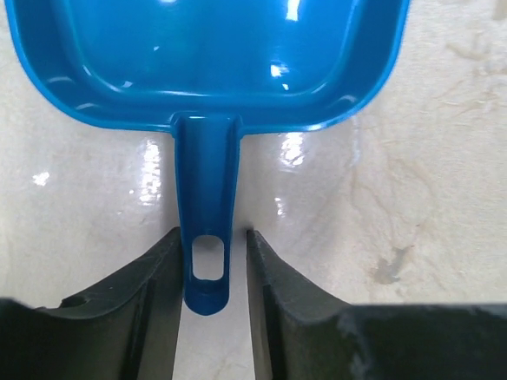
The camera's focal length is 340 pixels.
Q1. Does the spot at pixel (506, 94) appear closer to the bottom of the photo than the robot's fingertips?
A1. no

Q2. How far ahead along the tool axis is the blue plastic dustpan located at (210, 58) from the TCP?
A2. 0.034 metres

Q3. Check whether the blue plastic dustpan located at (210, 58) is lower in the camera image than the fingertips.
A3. no

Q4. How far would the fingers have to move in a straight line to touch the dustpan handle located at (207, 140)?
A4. 0.048 metres

